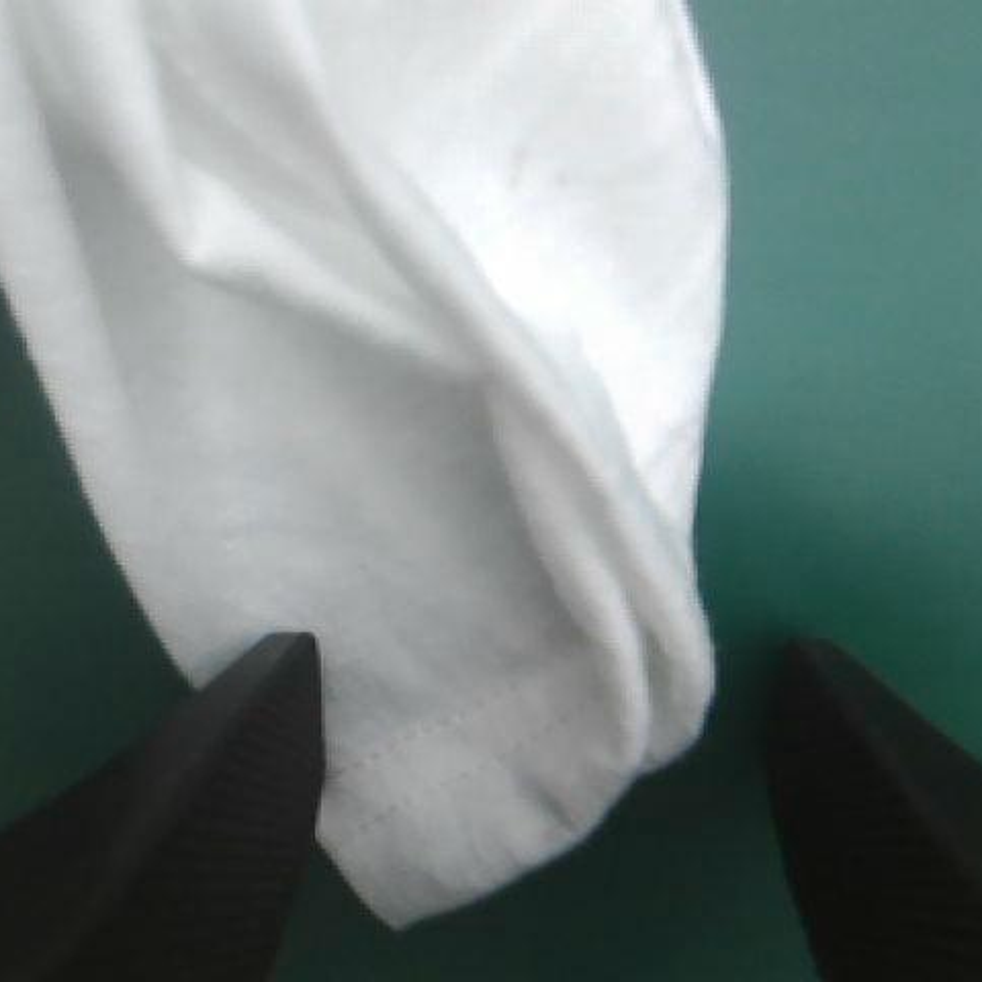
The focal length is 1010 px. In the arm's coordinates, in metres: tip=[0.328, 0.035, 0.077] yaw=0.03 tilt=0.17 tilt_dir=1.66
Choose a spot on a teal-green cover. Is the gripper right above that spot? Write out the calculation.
Teal-green cover: pixel (948, 307)
Going straight down, the gripper lands at: (546, 709)
Error right in the image ≈ 0.044 m
Error up in the image ≈ 0.049 m
Image right, in the arm's axes = (cos(yaw), sin(yaw)) = (cos(0.03), sin(0.03)) = (1.000, 0.030)
Image up, in the arm's axes = (-sin(yaw), cos(yaw)) = (-0.030, 1.000)
Move = error right * image right + error up * image up = 0.044 * (1.000, 0.030) + 0.049 * (-0.030, 1.000) = (0.043, 0.050) m
New position = tip + move = (0.328, 0.035) + (0.043, 0.050) = (0.371, 0.085) m
Distance to move = sqrt(0.043^2 + 0.050^2) = 0.066 m
Lined up (within 0.02 m)? 0.066 >= 0.02, so no
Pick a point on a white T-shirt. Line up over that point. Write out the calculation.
White T-shirt: pixel (397, 391)
Going straight down, the gripper lands at: (546, 709)
Error right in the image ≈ -0.018 m
Error up in the image ≈ 0.039 m
Image right, in the arm's axes = (cos(yaw), sin(yaw)) = (cos(0.03), sin(0.03)) = (1.000, 0.030)
Image up, in the arm's axes = (-sin(yaw), cos(yaw)) = (-0.030, 1.000)
Move = error right * image right + error up * image up = -0.018 * (1.000, 0.030) + 0.039 * (-0.030, 1.000) = (-0.019, 0.038) m
New position = tip + move = (0.328, 0.035) + (-0.019, 0.038) = (0.309, 0.073) m
Distance to move = sqrt((-0.019)^2 + 0.038^2) = 0.042 m
Lined up already (within 0.02 m)? 0.042 >= 0.02, so no
